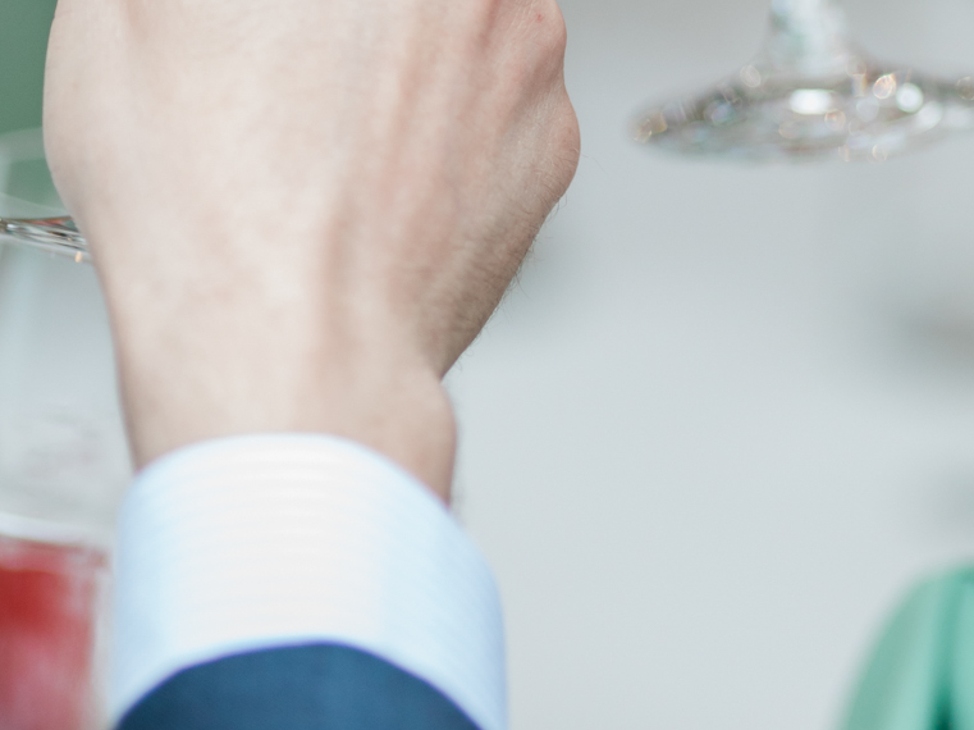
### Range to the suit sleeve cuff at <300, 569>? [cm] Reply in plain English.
58.7 centimeters, roughly.

